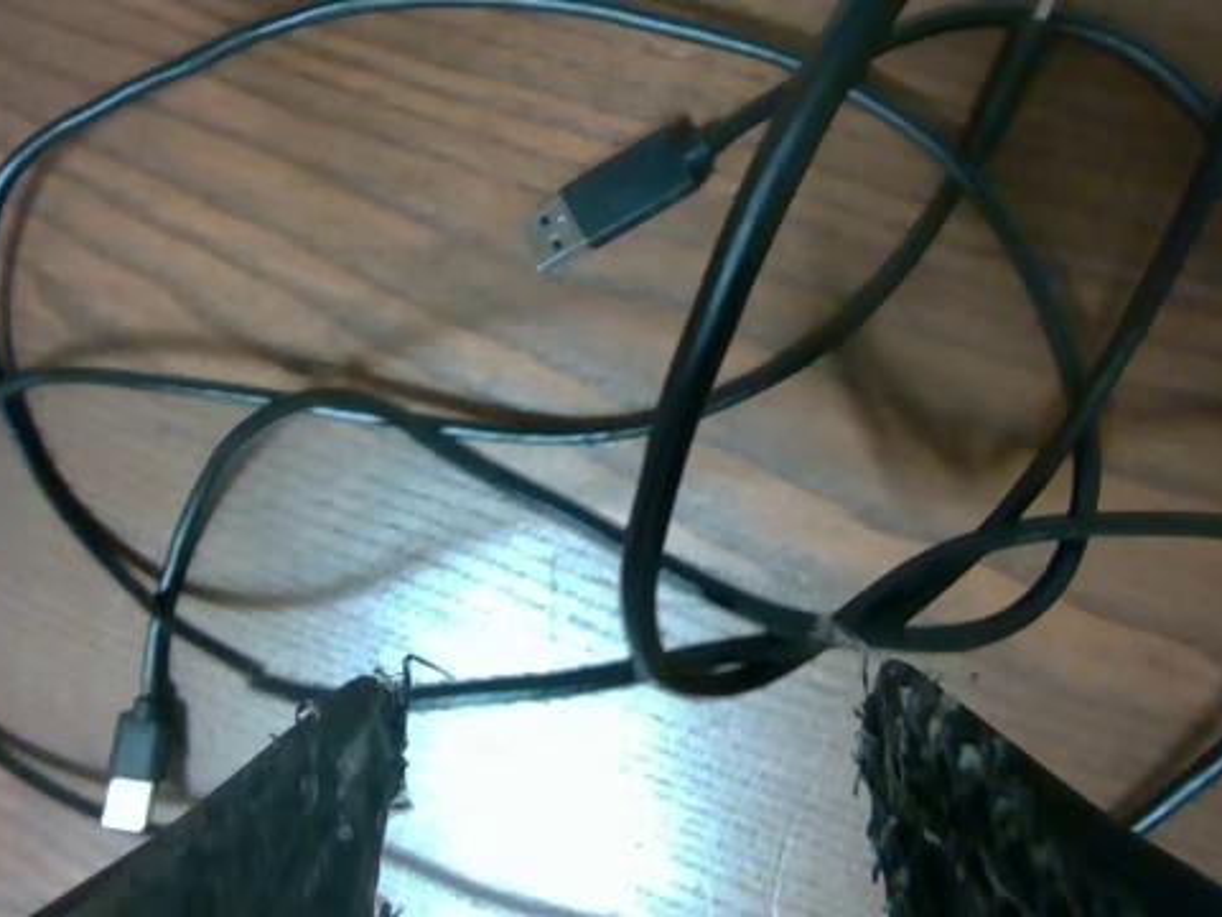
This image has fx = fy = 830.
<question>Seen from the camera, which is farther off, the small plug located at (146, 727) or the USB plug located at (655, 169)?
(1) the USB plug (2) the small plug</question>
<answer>(2) the small plug</answer>
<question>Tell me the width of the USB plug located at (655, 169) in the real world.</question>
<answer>1.5cm</answer>
